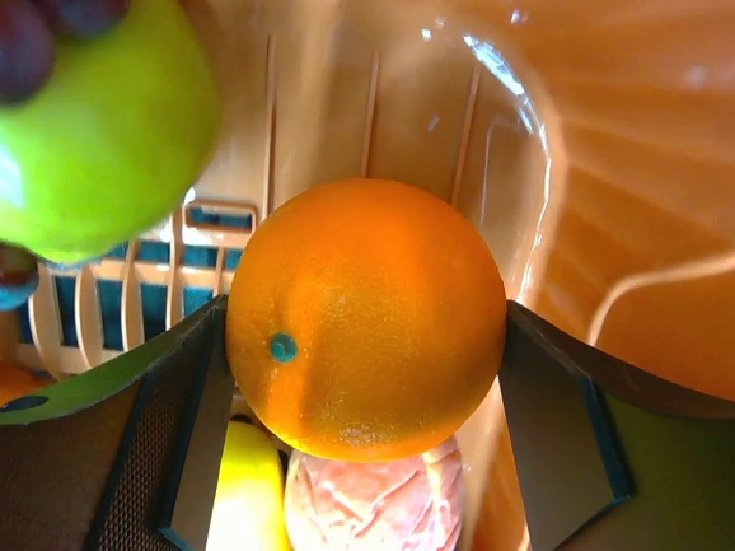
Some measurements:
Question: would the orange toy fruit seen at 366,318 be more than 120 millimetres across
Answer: No.

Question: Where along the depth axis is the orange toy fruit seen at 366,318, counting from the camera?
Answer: Approx. 110 millimetres.

